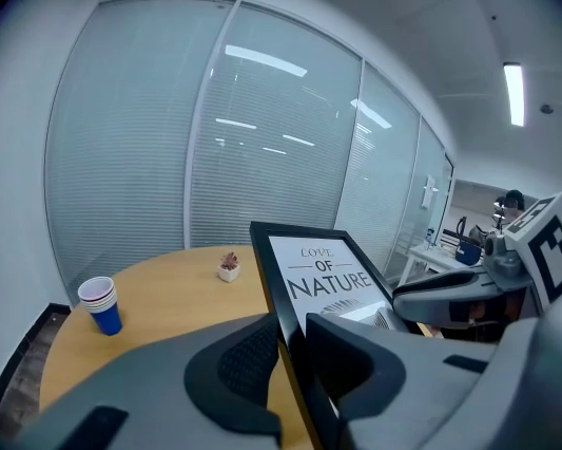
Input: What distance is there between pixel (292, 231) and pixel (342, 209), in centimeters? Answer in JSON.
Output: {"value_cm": 122.4}
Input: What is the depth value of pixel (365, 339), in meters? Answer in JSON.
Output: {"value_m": 0.056}
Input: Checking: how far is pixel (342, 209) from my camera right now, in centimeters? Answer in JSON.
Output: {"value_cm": 127.4}
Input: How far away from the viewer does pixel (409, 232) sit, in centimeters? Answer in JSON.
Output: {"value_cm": 184.3}
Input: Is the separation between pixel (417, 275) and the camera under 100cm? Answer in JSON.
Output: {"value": false}
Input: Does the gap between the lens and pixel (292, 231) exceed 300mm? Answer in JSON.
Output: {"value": false}
